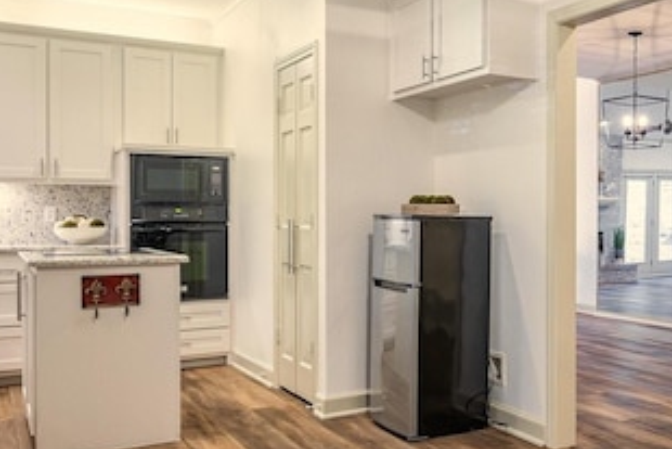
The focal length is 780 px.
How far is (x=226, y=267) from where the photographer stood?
6.12 metres

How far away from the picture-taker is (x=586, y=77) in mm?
8864

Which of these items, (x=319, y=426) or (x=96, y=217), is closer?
(x=319, y=426)

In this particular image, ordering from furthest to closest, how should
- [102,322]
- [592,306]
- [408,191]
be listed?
[592,306]
[408,191]
[102,322]

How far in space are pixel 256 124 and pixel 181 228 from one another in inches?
38.1

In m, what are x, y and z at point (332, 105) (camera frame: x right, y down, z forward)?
(0.00, -0.67, 4.47)

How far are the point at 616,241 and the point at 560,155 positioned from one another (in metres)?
6.31

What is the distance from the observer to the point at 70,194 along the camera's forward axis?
6.37 meters

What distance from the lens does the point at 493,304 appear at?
4.16m

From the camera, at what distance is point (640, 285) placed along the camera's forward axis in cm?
962

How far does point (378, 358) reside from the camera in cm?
432

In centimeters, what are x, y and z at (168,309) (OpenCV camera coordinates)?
(-83, 43, 409)

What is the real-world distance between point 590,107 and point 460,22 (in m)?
5.54

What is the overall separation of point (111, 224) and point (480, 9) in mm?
3772

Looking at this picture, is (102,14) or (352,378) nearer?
(352,378)

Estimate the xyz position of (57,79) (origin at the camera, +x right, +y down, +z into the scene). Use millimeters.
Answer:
(-1997, -1051, 6074)

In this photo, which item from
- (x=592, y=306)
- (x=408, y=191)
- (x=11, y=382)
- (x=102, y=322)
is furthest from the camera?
(x=592, y=306)

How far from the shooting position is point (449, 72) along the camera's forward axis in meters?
4.01

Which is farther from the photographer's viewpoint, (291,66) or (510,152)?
(291,66)

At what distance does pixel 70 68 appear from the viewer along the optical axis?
6.11 metres

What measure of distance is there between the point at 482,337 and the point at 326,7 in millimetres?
2050

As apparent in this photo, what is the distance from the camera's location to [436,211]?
420 cm

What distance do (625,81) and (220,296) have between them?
5.71m
